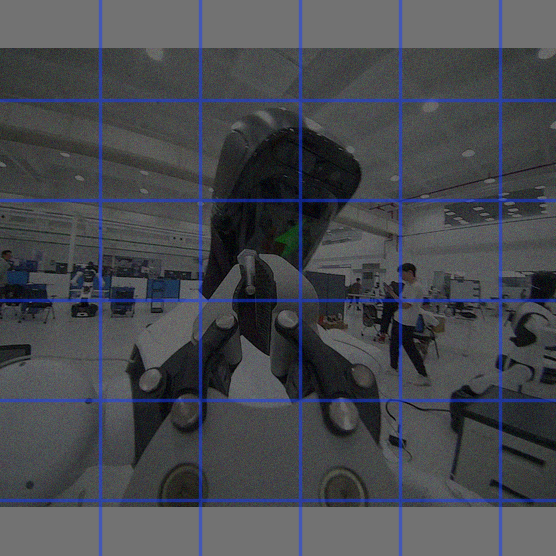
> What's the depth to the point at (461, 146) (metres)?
3.90
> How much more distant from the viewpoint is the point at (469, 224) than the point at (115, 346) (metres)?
2.18
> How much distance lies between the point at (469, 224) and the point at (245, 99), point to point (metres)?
6.25
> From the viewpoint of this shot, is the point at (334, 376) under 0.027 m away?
no
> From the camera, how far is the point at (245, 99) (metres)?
3.43
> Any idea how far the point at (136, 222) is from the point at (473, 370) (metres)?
7.78
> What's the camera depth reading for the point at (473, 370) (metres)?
2.81
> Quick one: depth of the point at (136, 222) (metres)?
5.71
